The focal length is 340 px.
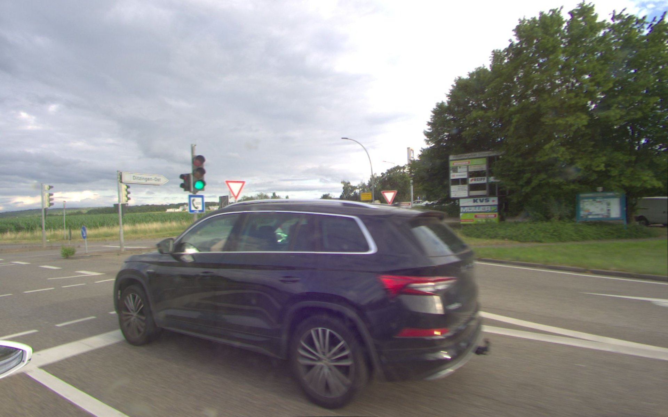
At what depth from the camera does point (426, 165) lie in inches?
998

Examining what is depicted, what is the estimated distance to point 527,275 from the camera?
8.59 meters

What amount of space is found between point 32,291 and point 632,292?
489 inches

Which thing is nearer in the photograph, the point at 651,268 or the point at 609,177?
the point at 651,268

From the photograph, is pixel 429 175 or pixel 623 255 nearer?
pixel 623 255

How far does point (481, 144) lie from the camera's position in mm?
26264

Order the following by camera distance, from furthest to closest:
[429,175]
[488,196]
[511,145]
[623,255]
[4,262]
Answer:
[429,175], [488,196], [511,145], [4,262], [623,255]

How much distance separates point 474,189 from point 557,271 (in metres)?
18.0

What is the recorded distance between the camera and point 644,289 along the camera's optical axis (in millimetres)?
6975

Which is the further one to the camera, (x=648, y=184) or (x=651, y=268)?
(x=648, y=184)

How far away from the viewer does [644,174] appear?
1629cm

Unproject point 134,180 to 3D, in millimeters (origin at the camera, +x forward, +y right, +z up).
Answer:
(17046, -9983, 1629)

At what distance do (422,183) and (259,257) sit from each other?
26877 millimetres

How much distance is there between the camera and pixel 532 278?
26.9 ft

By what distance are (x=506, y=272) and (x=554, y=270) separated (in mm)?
1466

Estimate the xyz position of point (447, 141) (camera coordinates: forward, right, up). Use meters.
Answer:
(25.58, 8.47, 5.28)

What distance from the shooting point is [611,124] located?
16.8 metres

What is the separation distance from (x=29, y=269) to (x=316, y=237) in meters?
13.3

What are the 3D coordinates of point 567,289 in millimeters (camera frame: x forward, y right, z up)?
(7008, 4784, -1473)

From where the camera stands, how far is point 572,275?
341 inches

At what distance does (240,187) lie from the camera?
13.3 meters

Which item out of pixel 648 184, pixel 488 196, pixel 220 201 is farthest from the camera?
pixel 220 201

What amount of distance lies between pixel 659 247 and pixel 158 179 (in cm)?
2265
